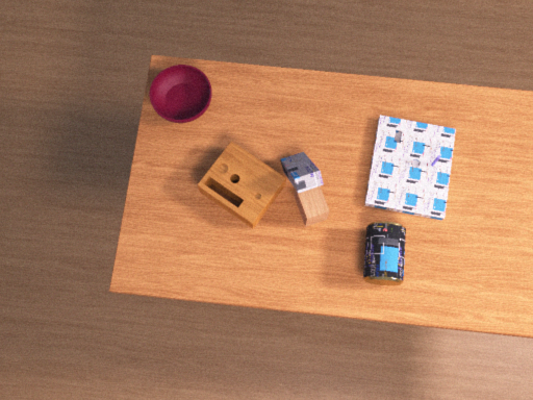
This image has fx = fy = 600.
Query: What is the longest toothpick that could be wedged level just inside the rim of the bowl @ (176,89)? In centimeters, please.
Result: Approx. 12.1cm.
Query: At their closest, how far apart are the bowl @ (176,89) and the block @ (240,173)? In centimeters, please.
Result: Approx. 8.8cm.
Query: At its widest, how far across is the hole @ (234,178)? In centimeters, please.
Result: Approx. 1.9cm.
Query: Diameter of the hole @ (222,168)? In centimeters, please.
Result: Approx. 2.1cm.
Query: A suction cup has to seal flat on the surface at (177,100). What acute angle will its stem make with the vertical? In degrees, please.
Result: Approx. 0 degrees.
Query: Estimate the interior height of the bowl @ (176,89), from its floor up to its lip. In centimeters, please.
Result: Approx. 3.4cm.
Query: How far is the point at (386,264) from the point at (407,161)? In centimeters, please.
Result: Approx. 23.3cm.
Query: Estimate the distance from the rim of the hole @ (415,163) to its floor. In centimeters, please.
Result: Approx. 0.6cm.
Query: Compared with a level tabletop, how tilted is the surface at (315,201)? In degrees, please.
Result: Approx. 0 degrees.
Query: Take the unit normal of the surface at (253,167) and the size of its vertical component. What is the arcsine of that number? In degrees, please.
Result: Approx. 90 degrees.
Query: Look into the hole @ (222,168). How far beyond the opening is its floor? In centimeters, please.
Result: Approx. 0.4cm.
